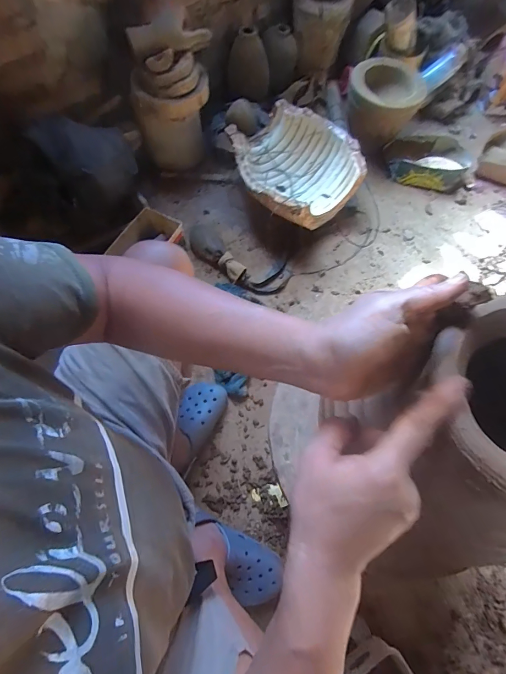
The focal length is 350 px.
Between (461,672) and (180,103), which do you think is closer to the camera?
(461,672)

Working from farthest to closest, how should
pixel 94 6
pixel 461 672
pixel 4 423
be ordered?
pixel 94 6, pixel 461 672, pixel 4 423

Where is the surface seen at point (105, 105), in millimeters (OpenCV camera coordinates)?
(-410, -644, 981)

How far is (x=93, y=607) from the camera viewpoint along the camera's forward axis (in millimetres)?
225

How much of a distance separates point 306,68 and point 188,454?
123.8 centimetres

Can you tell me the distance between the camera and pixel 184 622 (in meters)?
0.454

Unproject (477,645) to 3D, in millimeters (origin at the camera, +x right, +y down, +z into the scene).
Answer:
(434, 597, 683)

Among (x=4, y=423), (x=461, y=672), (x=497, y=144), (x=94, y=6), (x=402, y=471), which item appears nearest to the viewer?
(x=4, y=423)

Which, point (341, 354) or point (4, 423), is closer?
point (4, 423)

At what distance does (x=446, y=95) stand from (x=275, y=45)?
1.875 feet

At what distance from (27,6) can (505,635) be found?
64.43 inches

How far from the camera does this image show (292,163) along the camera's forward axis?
1.059m

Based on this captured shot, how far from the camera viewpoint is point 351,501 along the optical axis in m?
0.251

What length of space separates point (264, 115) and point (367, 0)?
45.3cm

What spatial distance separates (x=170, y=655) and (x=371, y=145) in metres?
1.242

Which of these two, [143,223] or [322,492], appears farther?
[143,223]

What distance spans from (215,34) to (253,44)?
0.108 m

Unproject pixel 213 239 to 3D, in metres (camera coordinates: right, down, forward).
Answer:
(-0.109, -0.267, 0.964)

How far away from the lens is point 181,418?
0.771 metres

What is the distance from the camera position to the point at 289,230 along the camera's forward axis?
992 millimetres

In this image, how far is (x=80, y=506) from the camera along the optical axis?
0.249 m

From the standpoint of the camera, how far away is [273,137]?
104.2cm

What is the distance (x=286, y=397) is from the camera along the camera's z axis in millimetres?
583
